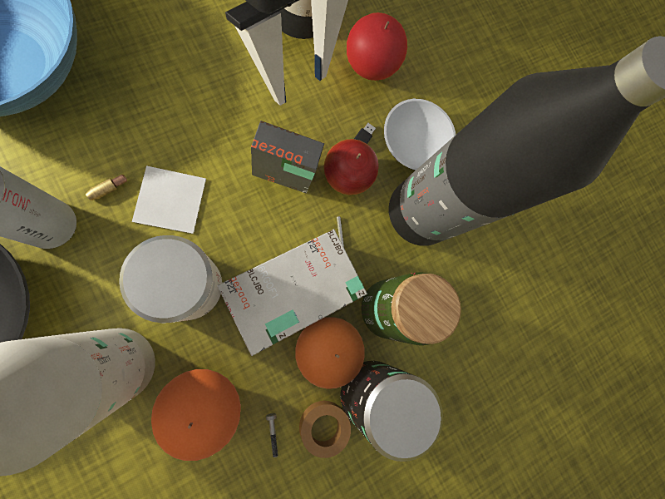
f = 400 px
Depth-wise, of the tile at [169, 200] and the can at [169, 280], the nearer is the can.
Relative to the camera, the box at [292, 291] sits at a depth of 0.395 metres.
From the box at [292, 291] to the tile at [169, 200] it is 0.180 metres.
